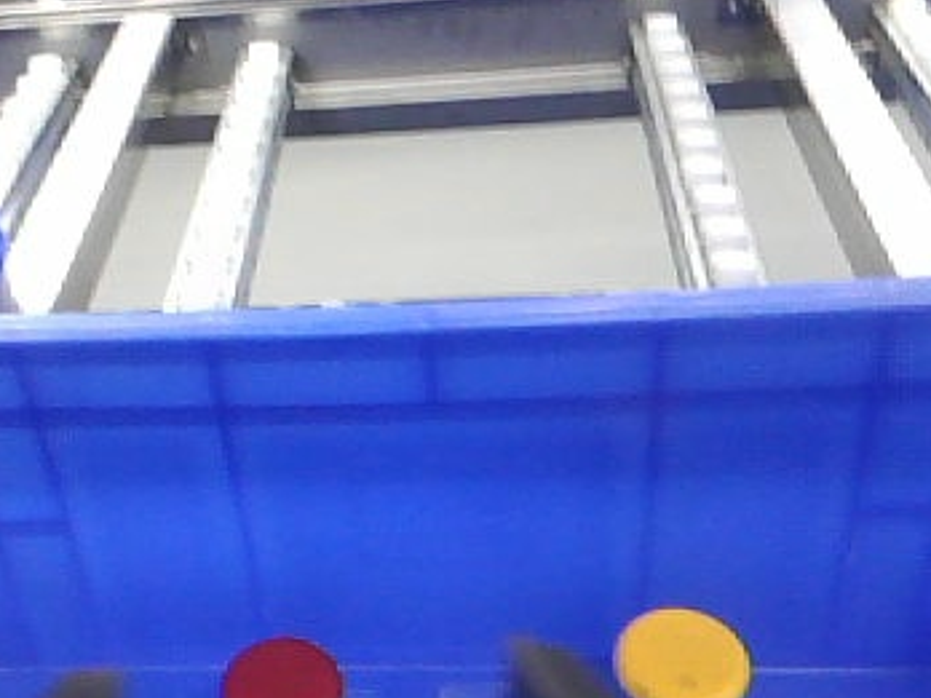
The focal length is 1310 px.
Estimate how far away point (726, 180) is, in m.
0.79
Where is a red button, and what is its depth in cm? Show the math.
Pixel: (279, 680)
Edges: (223, 689), (343, 689)
Size in pixels = 343 - 223 = 120 px
Actual size ~ 3.7 cm
Distance from the camera = focal length * actual size / size in pixels = 1310 * 3.7 / 120 = 40.4 cm
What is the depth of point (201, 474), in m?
0.45
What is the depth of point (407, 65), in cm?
105.6
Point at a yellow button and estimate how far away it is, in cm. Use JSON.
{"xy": [683, 664], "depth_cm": 39.4}
